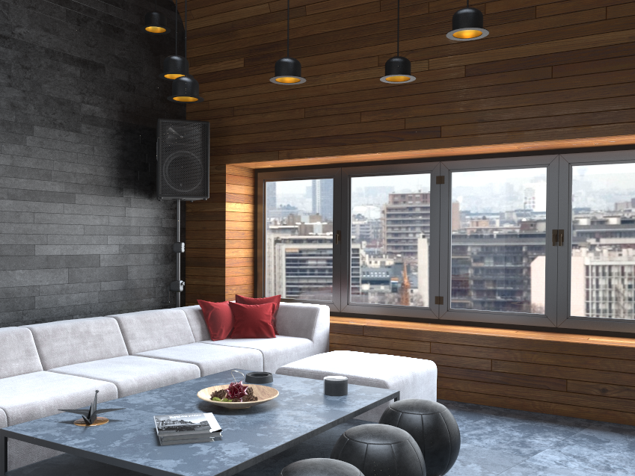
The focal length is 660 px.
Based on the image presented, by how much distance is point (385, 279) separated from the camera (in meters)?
5.95

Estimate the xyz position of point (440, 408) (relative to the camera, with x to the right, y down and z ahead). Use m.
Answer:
(0.58, 0.81, 3.13)

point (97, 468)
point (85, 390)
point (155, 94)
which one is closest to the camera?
point (97, 468)

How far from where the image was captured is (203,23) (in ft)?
21.0

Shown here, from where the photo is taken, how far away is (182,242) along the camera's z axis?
5.98 metres

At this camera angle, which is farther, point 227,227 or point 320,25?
point 227,227

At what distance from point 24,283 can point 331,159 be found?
8.93 feet

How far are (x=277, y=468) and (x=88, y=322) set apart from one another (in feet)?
6.97

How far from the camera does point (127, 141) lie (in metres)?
5.90

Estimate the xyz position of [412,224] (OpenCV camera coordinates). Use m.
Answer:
(0.83, -0.12, 5.82)

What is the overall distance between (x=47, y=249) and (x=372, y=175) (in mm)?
2825

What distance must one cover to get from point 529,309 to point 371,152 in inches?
70.6

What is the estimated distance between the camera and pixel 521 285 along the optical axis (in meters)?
5.33

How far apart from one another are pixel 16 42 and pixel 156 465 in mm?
3855

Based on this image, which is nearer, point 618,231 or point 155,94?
point 618,231

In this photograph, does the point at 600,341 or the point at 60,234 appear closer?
the point at 600,341

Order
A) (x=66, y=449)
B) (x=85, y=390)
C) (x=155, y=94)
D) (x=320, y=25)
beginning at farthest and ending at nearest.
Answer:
(x=155, y=94)
(x=320, y=25)
(x=85, y=390)
(x=66, y=449)

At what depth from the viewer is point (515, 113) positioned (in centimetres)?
490

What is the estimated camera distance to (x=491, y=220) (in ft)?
17.9

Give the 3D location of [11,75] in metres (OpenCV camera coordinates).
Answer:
(-2.28, -1.21, 4.92)

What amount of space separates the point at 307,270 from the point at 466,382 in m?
1.96

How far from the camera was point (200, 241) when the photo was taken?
644 centimetres

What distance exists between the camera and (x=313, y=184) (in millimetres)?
6342
